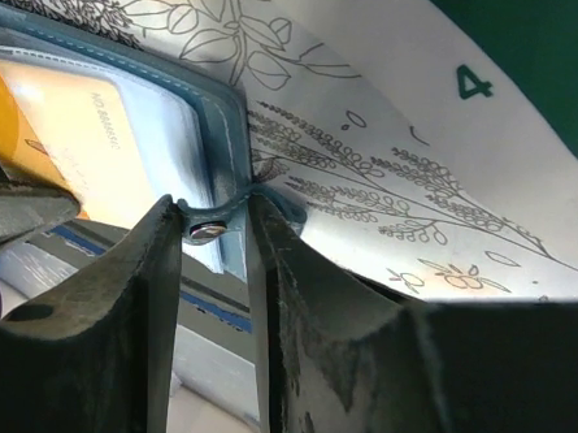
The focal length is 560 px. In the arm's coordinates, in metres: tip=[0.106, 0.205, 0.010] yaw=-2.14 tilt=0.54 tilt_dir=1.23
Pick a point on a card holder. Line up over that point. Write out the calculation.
Card holder: pixel (217, 223)
Where the gripper would land: (214, 204)
Offset right in the image ≈ 0.002 m
Offset up in the image ≈ -0.006 m
Image right, in the arm's axes = (cos(yaw), sin(yaw)) = (cos(-2.14), sin(-2.14)) = (-0.539, -0.842)
Image up, in the arm's axes = (-sin(yaw), cos(yaw)) = (0.842, -0.539)
Move = offset right × image right + offset up × image up = 0.002 × (-0.539, -0.842) + (-0.006) × (0.842, -0.539) = (-0.006, 0.002) m
New position = tip + move = (0.106, 0.205) + (-0.006, 0.002) = (0.100, 0.207) m
Distance to move = √((-0.006)² + 0.002²) = 0.006 m
Lined up to begin with (within 0.02 m)? 0.006 < 0.02, so yes
